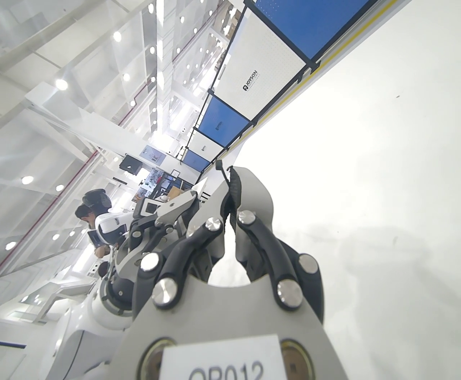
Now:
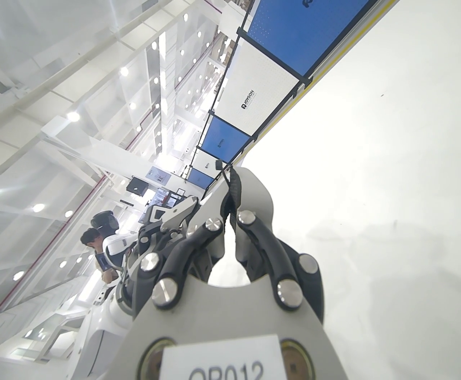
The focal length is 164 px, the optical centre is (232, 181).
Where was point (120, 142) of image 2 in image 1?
[113, 116]
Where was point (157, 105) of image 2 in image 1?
[152, 79]
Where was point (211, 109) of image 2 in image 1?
[211, 88]
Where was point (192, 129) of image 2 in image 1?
[190, 108]
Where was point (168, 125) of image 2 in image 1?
[164, 101]
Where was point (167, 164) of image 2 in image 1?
[162, 144]
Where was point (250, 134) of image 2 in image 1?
[250, 119]
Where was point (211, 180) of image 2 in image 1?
[207, 163]
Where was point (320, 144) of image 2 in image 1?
[324, 140]
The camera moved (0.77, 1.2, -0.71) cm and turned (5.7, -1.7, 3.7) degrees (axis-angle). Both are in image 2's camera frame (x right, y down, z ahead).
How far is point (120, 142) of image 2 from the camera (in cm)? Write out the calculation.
Match in image 1: (113, 116)
Lens distortion: small
Corrected for the turn = (113, 116) rotated by (-5.7, 1.7, -3.7) degrees = (121, 142)
Disparity in x = 121 - 120 = 1 px, too small to triangulate
Estimated depth: about 521.2 cm
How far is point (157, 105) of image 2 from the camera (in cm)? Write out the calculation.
Match in image 1: (152, 79)
Lens distortion: small
Corrected for the turn = (152, 79) rotated by (-5.7, 1.7, -3.7) degrees = (156, 106)
Disparity in x = 156 - 157 = -1 px, too small to triangulate
Estimated depth: about 598.8 cm
